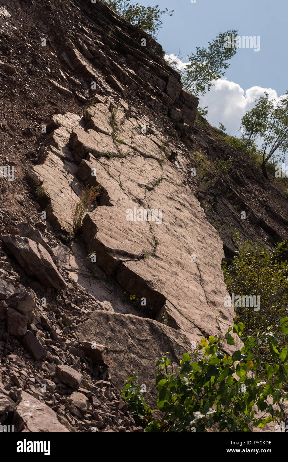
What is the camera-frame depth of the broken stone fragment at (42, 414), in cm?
229.5
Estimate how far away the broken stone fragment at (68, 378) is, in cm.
290.0
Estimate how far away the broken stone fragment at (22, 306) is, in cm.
298.6
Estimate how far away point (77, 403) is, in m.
2.777
